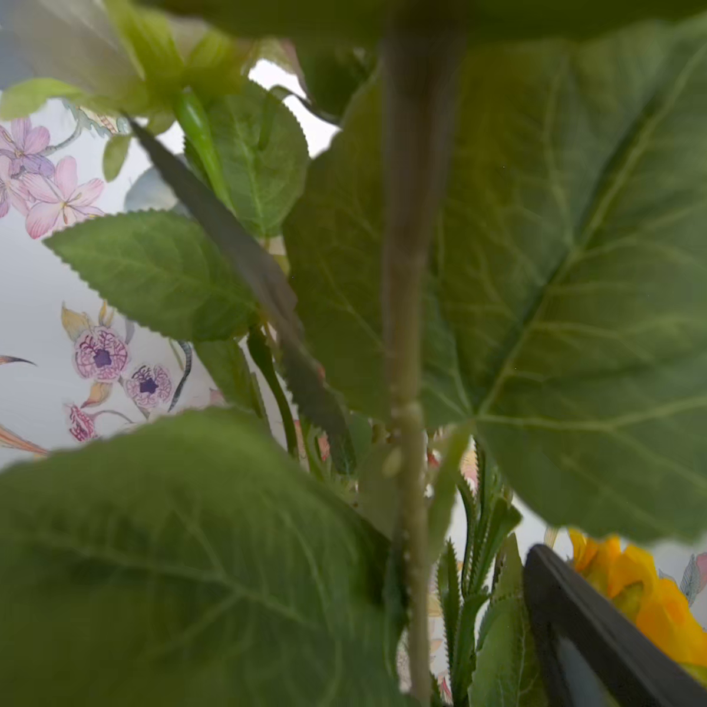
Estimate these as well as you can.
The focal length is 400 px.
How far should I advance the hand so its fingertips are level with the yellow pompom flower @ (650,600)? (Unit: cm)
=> 1.3
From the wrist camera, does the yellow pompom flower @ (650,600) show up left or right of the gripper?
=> right
